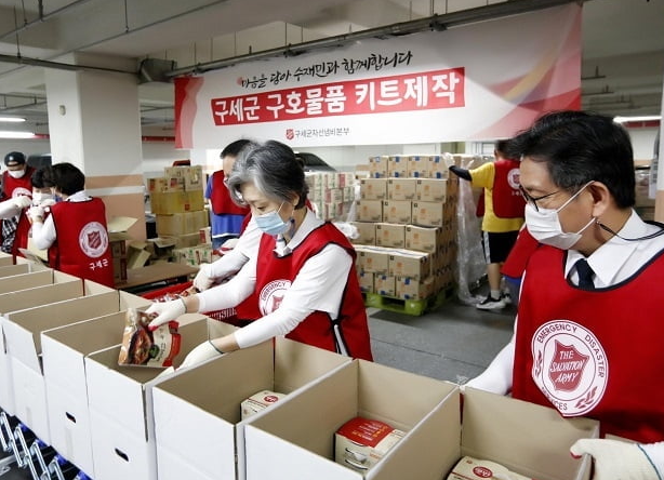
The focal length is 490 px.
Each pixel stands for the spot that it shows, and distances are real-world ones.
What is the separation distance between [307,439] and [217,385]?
32cm

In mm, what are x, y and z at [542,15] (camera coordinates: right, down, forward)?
(1359, -1452, 3128)

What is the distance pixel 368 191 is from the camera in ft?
17.2

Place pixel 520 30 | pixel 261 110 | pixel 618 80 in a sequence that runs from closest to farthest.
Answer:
pixel 520 30, pixel 261 110, pixel 618 80

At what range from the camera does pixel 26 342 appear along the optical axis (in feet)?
4.83

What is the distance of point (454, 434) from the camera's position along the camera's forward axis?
114cm

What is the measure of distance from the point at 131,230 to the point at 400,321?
3371 mm

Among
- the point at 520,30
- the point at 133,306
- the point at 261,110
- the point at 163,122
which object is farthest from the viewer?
the point at 163,122

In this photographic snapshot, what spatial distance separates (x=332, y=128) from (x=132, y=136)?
8.80 feet

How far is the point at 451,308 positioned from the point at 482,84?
7.87 feet

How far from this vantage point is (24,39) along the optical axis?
15.6ft

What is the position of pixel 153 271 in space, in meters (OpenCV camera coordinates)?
(-1.72, 0.30, 4.66)

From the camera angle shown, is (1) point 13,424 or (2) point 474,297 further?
(2) point 474,297

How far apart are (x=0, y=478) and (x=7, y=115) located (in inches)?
436

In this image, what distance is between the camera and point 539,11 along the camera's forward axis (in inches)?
123

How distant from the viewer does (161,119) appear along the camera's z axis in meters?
12.9

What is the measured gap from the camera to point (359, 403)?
1321 millimetres

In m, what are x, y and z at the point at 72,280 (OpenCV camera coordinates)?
(-1.19, 0.19, 2.23)

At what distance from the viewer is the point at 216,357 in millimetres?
1323

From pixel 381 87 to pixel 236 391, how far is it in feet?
10.0

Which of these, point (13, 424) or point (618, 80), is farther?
point (618, 80)

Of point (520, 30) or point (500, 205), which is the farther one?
point (500, 205)

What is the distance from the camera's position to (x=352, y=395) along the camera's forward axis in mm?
1294
